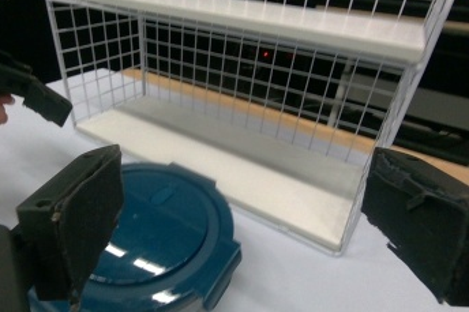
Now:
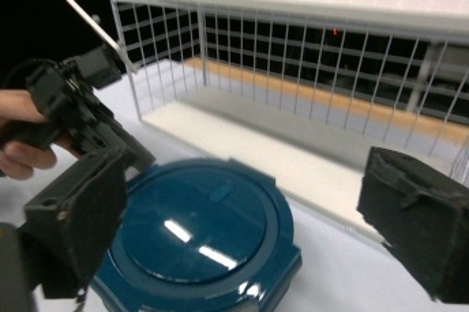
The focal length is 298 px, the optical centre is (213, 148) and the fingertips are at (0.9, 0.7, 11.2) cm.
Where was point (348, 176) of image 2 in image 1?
[281, 181]
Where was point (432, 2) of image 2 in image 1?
[345, 28]
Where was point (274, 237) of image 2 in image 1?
[216, 235]
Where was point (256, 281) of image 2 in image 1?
[199, 277]
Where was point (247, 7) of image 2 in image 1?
[188, 18]
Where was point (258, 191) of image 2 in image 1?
[199, 193]
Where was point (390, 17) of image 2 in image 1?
[313, 36]
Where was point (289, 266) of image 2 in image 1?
[230, 260]
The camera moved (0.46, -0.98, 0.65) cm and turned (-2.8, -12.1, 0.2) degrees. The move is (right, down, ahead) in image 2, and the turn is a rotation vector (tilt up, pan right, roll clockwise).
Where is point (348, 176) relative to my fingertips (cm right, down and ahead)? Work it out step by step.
In image 1: (281, 181)
Lens distortion: small
With the camera's turn undone = (281, 181) rotated by (2.8, 12.1, -0.2) degrees = (351, 168)
Parallax in y = 168 - 176 = -8 px, too small to triangulate
Depth ≈ 33.1 cm
Right of the camera = (x - centre x) × depth / focal length = (348 - 213) × 33.1 / 298 = 15.0 cm
Down from the camera = (y - centre y) × depth / focal length = (176 - 148) × 33.1 / 298 = 3.1 cm
Offset = (right, down, depth) - fingertips = (15.0, 3.1, 33.1) - (0.9, 0.7, 11.2) = (14.1, 2.4, 21.9) cm
Between the fingers? no
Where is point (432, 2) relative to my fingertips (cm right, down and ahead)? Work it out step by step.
In image 1: (345, 28)
Lens distortion: small
With the camera's turn undone = (345, 28) rotated by (2.8, 12.1, -0.2) degrees = (433, -7)
Parallax in y = -7 - 2 = -9 px, too small to triangulate
Depth ≈ 23.2 cm
Right of the camera ≈ 17.3 cm
Down from the camera ≈ -11.5 cm
Offset = (right, down, depth) - fingertips = (17.3, -11.5, 23.2) - (0.9, 0.7, 11.2) = (16.4, -12.2, 12.0) cm
Between the fingers? no
